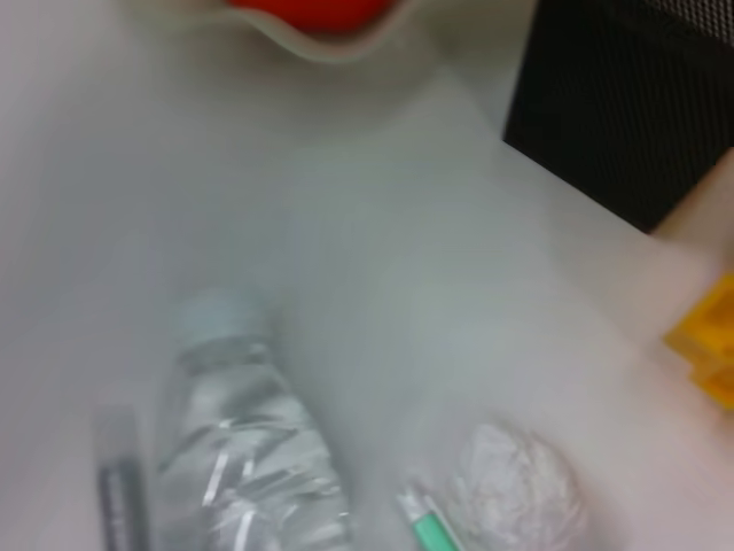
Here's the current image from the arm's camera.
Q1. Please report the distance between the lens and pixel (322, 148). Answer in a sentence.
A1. The camera sees pixel (322, 148) at a depth of 0.291 meters.

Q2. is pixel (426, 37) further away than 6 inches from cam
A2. yep

